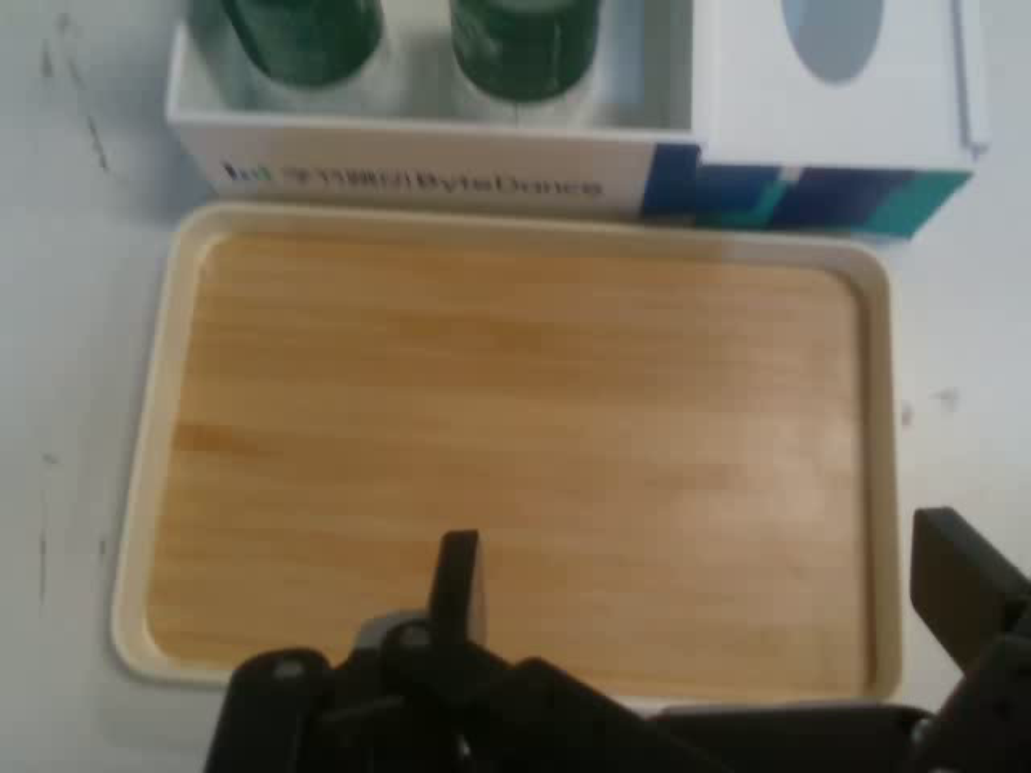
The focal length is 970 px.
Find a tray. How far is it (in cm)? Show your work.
Pixel: (516, 458)
Edges: (139, 439), (893, 477)
Apparent size = √((893 − 139)² + (477 − 439)²) = 755 px
True size ≈ 30.5 cm
Depth = focal length × true size / apparent size = 970 × 30.5 / 755 = 39.2 cm
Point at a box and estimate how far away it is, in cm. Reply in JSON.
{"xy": [419, 169], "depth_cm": 37.8}
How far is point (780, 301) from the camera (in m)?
0.419
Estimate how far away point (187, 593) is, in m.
0.387
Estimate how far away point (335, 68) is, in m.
0.389
